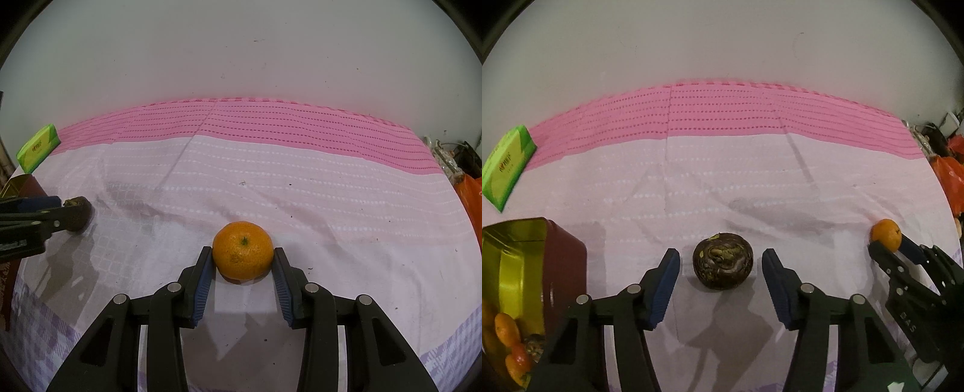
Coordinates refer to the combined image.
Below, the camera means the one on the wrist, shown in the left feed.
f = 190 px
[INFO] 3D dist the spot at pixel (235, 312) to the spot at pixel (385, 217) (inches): 6.5
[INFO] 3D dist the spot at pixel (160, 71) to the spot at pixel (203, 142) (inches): 8.7
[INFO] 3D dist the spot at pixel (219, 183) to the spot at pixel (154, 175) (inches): 2.8
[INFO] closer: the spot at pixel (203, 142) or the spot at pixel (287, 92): spot at pixel (203, 142)
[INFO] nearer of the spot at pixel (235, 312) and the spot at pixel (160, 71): spot at pixel (235, 312)
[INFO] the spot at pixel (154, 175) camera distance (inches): 7.0
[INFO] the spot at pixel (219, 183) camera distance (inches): 6.7
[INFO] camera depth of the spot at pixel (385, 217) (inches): 5.8
